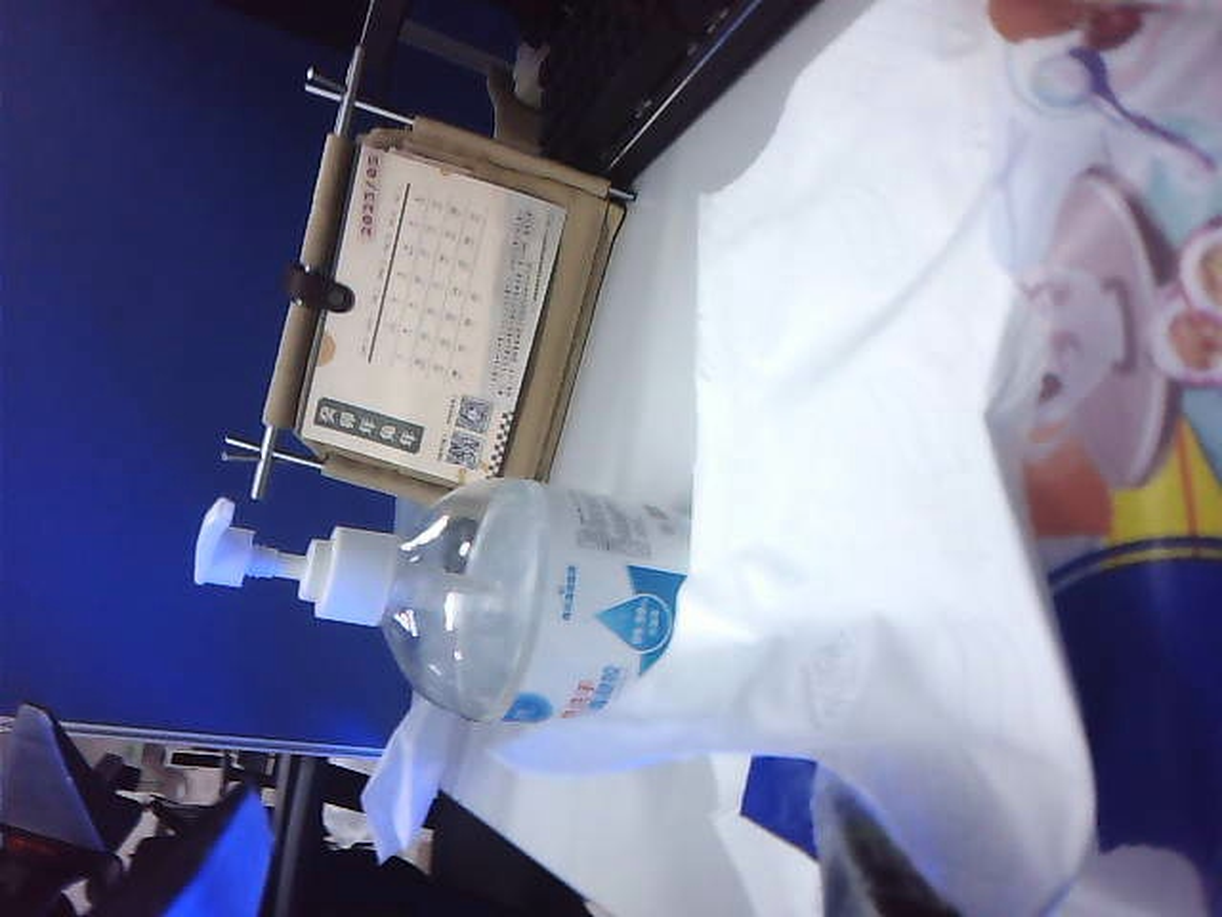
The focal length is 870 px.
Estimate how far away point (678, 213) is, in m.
0.397
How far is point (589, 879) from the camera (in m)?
0.346
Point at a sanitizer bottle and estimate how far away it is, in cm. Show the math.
Location: (527, 597)
Edges: (435, 702), (443, 498)
Size in pixels = √((443 - 435)² + (702 - 498)²) = 204 px
Physical size ≈ 6.9 cm
Depth = focal length × physical size / size in pixels = 870 × 6.9 / 204 = 29.4 cm
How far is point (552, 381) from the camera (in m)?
0.477
